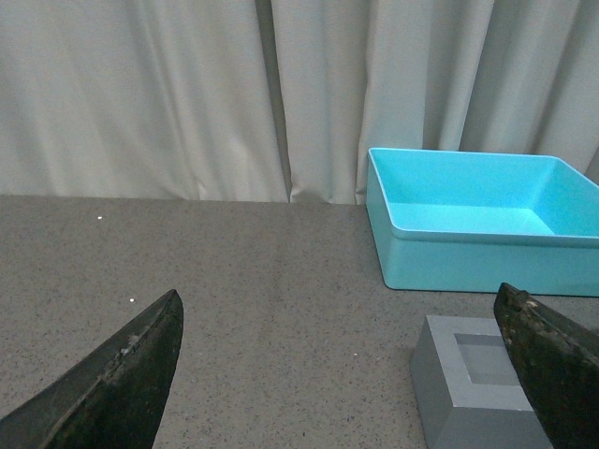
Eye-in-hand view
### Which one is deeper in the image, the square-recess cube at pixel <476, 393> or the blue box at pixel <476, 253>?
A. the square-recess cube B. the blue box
B

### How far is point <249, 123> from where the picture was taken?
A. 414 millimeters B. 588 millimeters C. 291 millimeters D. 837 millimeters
B

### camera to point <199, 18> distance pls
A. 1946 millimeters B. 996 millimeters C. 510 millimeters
C

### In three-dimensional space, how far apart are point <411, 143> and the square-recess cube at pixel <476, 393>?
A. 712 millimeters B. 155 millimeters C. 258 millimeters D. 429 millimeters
D

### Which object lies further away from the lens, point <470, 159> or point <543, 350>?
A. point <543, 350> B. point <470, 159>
B

